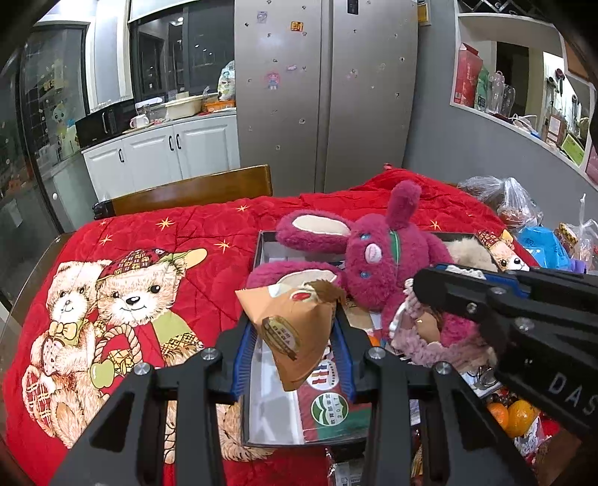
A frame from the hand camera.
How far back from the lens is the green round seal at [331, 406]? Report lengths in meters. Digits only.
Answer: 0.145
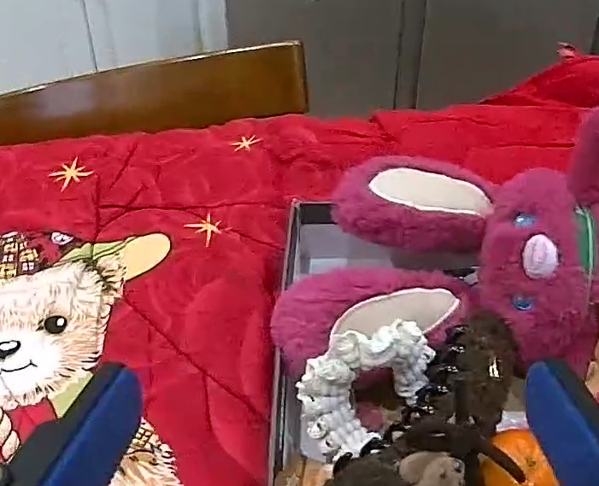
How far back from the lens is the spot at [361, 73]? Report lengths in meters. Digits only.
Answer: 1.165
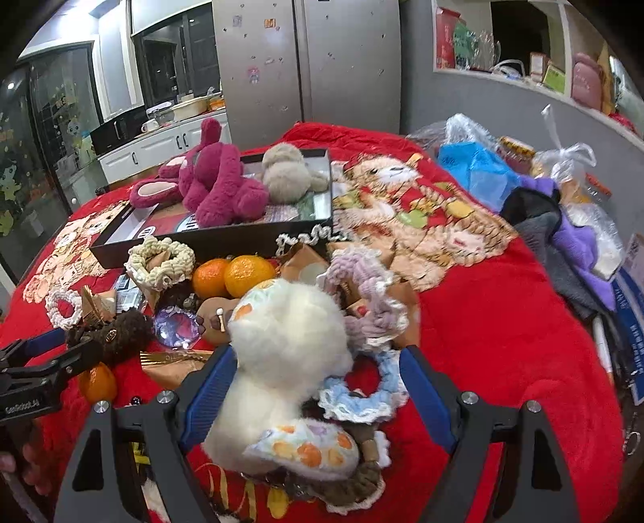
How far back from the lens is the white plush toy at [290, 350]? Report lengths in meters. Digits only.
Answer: 0.101
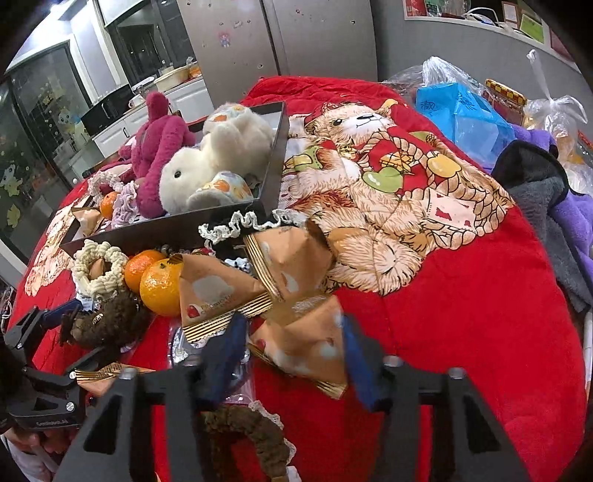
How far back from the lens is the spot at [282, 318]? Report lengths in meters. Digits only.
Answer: 0.101
